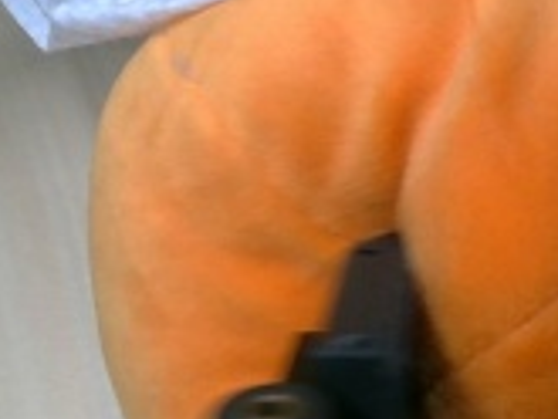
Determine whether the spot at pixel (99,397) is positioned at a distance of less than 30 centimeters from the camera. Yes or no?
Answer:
Yes.
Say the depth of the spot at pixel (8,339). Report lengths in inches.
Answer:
Roughly 8.9 inches.
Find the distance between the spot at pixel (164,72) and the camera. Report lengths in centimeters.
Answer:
Roughly 10.6 centimeters.
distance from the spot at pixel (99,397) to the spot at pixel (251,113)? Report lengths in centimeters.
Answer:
Roughly 12.0 centimeters.
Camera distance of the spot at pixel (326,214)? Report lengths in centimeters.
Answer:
Roughly 9.6 centimeters.
